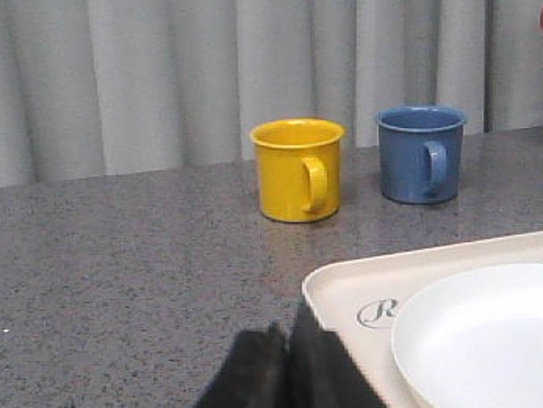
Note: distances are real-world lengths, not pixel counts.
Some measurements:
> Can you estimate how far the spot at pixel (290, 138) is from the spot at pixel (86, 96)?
Roughly 225mm in a straight line.
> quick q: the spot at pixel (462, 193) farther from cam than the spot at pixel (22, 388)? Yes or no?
yes
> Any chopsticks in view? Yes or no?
no
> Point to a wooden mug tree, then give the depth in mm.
I can't spot any wooden mug tree.
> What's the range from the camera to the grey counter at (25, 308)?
It's roughly 519mm from the lens.
